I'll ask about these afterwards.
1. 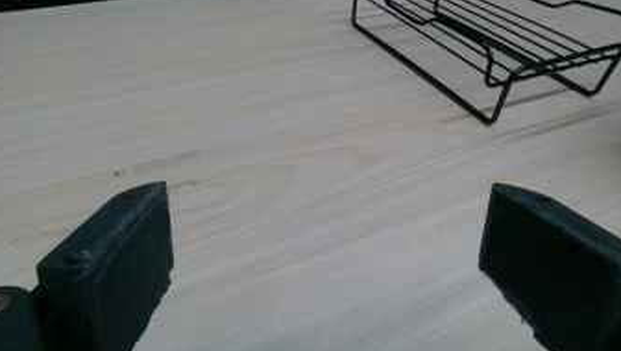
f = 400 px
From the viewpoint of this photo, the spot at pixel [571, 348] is eight centimetres away.
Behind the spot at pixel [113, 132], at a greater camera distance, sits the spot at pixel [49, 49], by nine centimetres.
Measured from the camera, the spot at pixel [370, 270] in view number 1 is twenty centimetres away.
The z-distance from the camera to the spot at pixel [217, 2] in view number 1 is forty-five centimetres.
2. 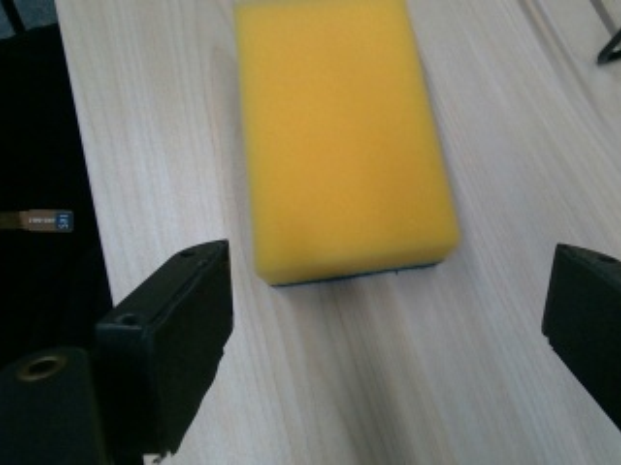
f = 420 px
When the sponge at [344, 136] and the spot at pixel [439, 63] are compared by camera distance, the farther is the spot at pixel [439, 63].
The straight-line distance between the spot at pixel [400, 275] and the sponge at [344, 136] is six centimetres.
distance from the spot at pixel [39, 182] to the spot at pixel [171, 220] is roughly seventeen centimetres
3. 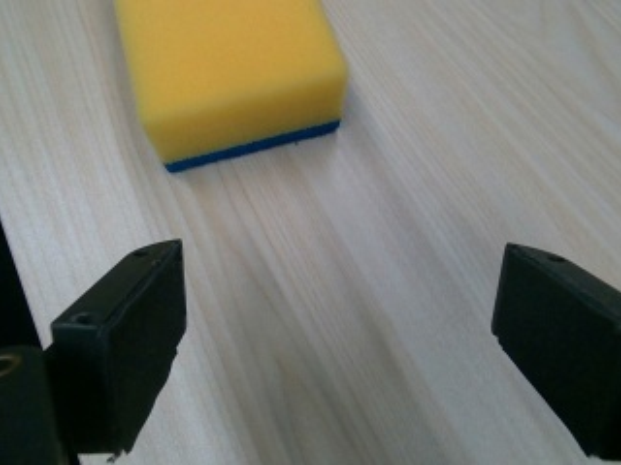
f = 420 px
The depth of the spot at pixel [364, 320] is fifteen centimetres.
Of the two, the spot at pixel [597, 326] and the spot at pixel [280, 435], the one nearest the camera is the spot at pixel [597, 326].
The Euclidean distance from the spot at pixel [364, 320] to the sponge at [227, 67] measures ten centimetres.
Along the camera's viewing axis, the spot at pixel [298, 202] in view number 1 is twenty-three centimetres out.
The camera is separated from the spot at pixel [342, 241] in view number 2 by fourteen centimetres.
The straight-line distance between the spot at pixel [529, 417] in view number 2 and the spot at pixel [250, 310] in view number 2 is eleven centimetres.
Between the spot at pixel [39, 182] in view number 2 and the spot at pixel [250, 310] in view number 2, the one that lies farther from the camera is the spot at pixel [39, 182] in view number 2.
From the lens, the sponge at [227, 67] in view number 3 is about fourteen centimetres away.
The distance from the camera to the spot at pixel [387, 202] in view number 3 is sixteen centimetres.
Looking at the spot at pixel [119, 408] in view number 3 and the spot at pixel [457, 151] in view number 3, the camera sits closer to the spot at pixel [119, 408] in view number 3.
